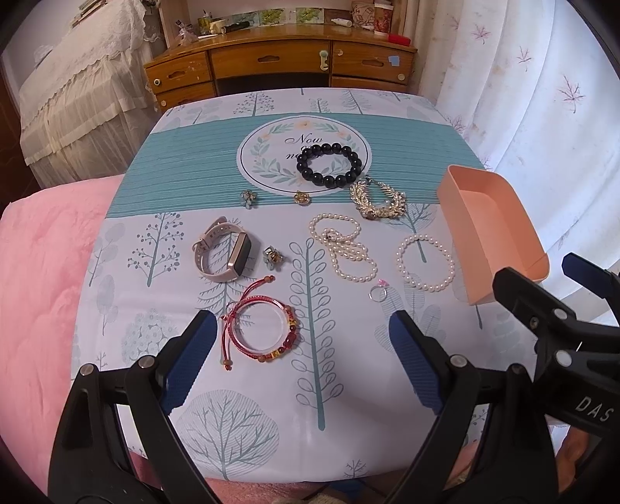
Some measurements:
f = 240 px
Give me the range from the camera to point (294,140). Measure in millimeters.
The camera is 353 millimeters from point (294,140).
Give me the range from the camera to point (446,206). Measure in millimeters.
The camera is 268 millimeters from point (446,206).
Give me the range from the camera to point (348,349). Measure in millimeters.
The camera is 198 millimeters from point (348,349).
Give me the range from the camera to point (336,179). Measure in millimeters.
The camera is 291 millimeters from point (336,179).
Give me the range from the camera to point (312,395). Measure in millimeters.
The camera is 177 millimeters from point (312,395).
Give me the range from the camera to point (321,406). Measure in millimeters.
The camera is 172 millimeters from point (321,406).
